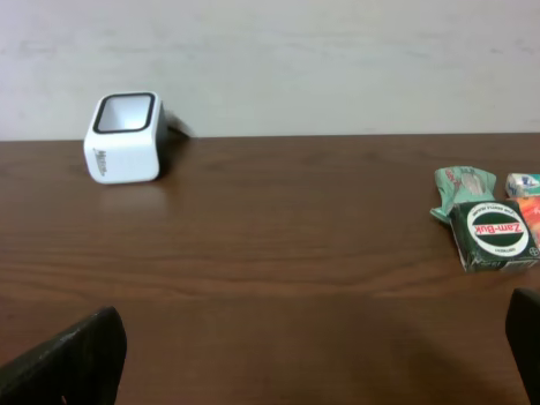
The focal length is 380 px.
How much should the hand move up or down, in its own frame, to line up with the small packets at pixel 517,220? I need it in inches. 3.7 inches down.
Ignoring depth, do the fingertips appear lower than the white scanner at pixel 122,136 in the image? Yep.
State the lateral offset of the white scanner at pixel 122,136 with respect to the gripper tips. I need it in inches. 9.0 inches to the left.
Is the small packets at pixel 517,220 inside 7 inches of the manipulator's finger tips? Nope.
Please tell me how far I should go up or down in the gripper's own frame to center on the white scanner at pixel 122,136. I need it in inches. 2.1 inches down.
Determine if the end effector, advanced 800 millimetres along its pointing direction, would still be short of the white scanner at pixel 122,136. Nope.
